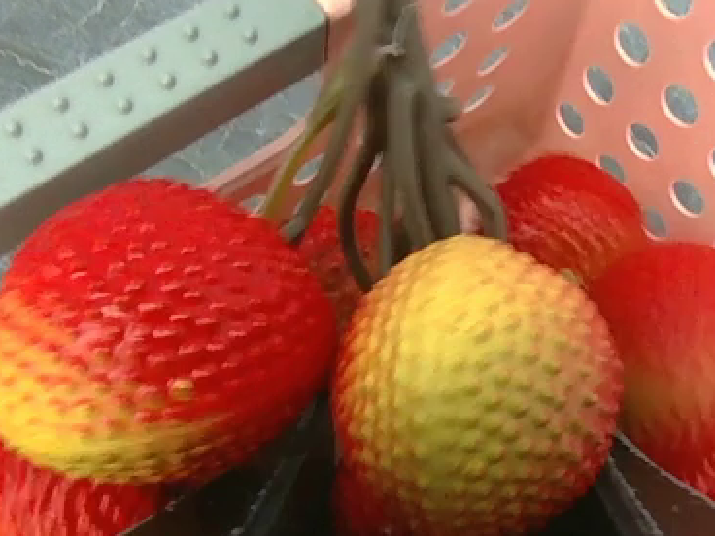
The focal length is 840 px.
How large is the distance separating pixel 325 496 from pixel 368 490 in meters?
0.013

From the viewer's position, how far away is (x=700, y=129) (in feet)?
0.474

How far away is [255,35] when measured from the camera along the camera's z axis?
11.5cm

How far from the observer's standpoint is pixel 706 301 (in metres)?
0.123

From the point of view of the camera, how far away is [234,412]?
0.308 ft

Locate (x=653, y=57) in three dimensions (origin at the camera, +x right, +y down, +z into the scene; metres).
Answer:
(0.053, -0.037, 0.146)

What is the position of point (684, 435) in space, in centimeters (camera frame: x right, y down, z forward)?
(4.7, 2.4, 11.4)

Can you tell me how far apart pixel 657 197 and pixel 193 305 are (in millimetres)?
106

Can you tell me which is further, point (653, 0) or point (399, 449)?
point (653, 0)

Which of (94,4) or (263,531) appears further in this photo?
(94,4)

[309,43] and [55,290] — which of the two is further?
[309,43]

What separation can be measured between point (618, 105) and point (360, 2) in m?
0.068

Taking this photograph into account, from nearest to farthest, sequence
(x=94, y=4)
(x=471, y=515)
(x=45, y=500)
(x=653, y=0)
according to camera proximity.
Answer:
(x=471, y=515) → (x=45, y=500) → (x=653, y=0) → (x=94, y=4)

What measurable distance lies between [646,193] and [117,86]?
104 mm

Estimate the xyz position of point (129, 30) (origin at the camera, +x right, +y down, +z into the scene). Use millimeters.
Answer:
(-52, -55, 206)

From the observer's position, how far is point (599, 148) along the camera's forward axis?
172 millimetres

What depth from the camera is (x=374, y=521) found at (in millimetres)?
92

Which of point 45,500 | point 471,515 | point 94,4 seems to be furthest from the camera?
point 94,4

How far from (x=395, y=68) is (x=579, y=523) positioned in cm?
6.3

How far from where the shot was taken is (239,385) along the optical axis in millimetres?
94

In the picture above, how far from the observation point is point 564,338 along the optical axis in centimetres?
8.7

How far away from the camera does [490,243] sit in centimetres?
9.5

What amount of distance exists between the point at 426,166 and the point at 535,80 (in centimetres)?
6.3
